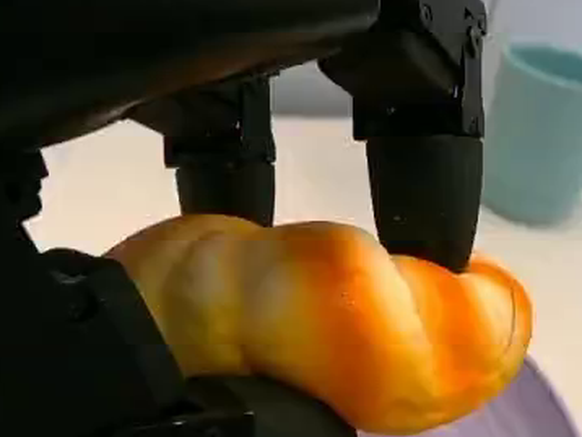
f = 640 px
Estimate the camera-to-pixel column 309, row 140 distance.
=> 43.1 cm
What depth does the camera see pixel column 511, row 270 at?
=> 33.6 cm
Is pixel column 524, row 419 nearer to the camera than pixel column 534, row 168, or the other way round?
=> Pixel column 524, row 419
